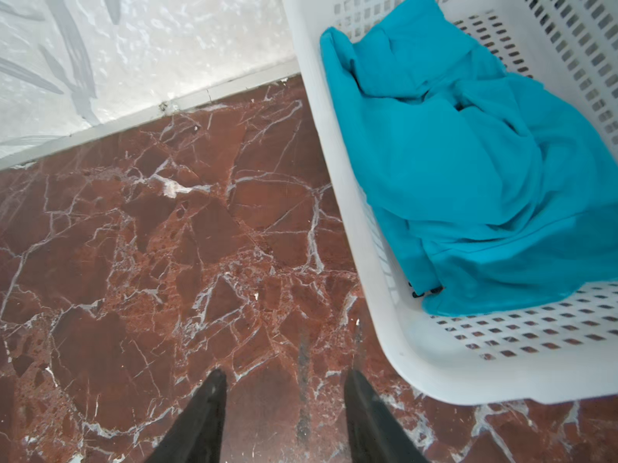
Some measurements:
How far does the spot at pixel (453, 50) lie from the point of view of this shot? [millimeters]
285 mm.
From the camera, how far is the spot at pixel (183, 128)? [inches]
12.9 in.
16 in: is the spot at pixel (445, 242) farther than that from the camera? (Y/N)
N.
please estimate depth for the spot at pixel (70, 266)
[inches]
11.9 in.
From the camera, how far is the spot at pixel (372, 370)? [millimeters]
240 mm.
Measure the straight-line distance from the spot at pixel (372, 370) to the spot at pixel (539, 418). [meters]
0.124 m.
